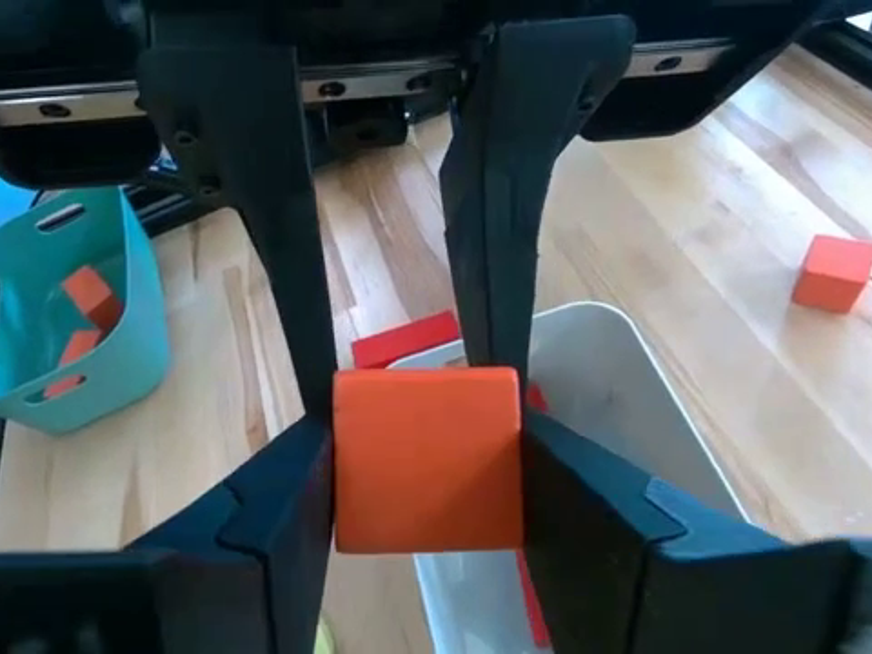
[request] Would the gripper have to move left or right to meet the white tray at column 629, row 346?
[reply] right
[request] how much further forward from the jaw tips to the white tray at column 629, row 346
[centimeters]
[reply] 17.8 centimetres
